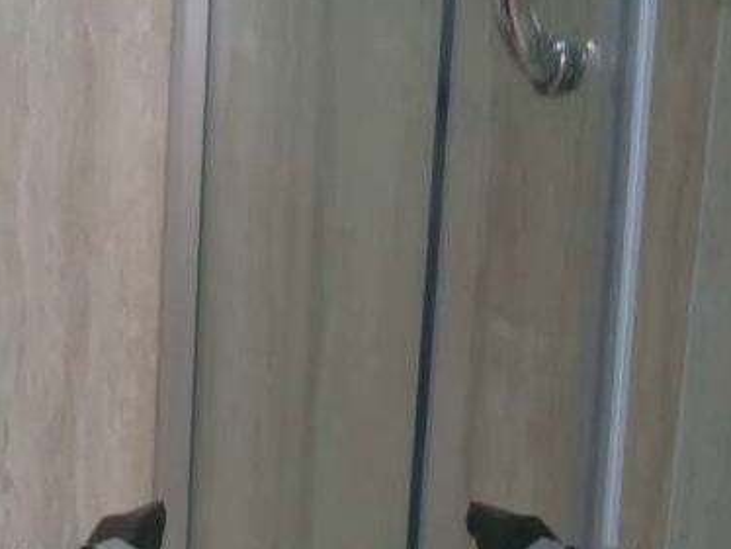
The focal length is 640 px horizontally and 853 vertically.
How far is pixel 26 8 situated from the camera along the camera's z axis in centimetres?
55.2

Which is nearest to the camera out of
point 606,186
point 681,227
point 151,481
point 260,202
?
point 606,186

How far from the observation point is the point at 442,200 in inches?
13.14

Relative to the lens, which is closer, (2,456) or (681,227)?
(2,456)

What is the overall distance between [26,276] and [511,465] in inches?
18.27

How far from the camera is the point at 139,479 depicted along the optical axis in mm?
628

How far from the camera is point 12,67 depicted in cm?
54.8

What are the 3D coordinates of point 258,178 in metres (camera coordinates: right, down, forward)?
(-0.092, -0.061, 0.537)

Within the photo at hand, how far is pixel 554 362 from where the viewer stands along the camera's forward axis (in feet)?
1.004

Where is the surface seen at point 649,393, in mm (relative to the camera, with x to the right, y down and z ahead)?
(445, 143, 1062)

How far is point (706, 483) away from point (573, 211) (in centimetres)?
95.0

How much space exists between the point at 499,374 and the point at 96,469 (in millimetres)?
452

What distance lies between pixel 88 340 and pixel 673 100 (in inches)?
36.32

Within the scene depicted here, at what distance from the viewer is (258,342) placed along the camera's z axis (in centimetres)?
52.9

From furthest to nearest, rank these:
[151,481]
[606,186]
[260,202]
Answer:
[151,481], [260,202], [606,186]

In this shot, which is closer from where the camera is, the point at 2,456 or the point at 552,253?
the point at 552,253

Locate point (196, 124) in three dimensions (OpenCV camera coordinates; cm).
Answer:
(-16.8, -11.2, 61.8)

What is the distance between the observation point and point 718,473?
1.076 meters

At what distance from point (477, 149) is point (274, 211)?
0.232 meters

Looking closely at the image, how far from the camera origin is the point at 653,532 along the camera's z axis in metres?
1.103

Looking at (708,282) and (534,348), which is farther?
(708,282)

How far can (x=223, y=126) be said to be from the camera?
59.6 cm

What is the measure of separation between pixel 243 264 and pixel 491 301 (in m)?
0.289
